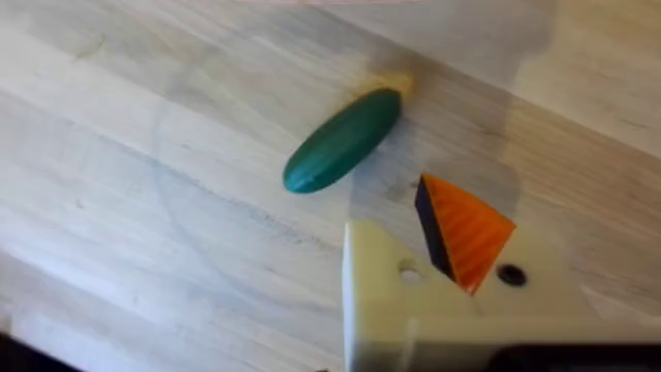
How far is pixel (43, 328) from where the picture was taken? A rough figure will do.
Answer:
33 centimeters
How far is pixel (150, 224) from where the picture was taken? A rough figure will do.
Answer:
30 centimeters
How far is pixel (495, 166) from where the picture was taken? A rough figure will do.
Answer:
25 centimeters
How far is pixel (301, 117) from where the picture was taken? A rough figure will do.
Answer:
26 centimeters
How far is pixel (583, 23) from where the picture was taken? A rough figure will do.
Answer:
23 centimeters
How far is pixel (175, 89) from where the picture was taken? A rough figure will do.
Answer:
28 centimeters
